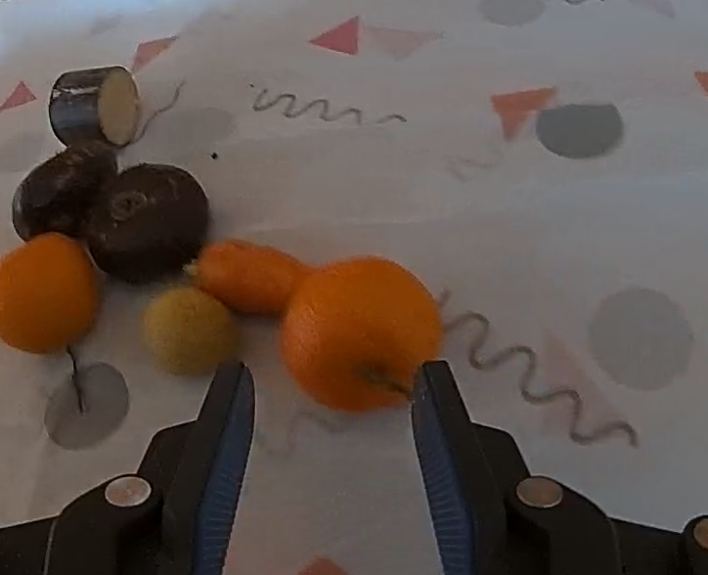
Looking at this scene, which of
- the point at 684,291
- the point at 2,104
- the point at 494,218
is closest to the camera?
the point at 684,291

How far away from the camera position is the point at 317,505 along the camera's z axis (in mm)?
145

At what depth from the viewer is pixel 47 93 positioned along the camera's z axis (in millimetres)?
280

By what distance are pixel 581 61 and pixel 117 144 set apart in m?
0.193

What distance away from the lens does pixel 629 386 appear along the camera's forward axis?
5.68 inches

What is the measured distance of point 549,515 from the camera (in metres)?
0.075

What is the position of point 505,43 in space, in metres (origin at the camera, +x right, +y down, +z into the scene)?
(0.063, -0.098, 0.227)

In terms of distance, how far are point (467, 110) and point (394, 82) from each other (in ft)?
0.114

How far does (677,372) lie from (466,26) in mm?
168

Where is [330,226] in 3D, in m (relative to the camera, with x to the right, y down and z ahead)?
(-0.008, -0.020, 0.193)

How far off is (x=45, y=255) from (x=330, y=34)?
15.9 cm

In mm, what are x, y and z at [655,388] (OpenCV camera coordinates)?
(78, 28, 142)

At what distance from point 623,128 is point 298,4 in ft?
0.560

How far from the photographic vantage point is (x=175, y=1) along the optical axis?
0.984 ft

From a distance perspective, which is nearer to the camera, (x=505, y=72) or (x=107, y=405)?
(x=107, y=405)

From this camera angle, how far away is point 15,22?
309 millimetres

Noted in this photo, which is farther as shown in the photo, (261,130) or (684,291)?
(261,130)

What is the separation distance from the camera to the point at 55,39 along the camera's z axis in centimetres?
30.9

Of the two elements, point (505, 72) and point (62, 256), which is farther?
point (505, 72)

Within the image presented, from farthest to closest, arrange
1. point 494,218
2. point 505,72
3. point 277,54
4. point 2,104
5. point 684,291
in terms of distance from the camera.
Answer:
point 2,104 > point 277,54 > point 505,72 > point 494,218 > point 684,291

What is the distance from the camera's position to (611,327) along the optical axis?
15.4 centimetres

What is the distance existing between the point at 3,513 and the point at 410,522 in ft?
0.403

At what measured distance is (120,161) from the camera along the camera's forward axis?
23.6 cm
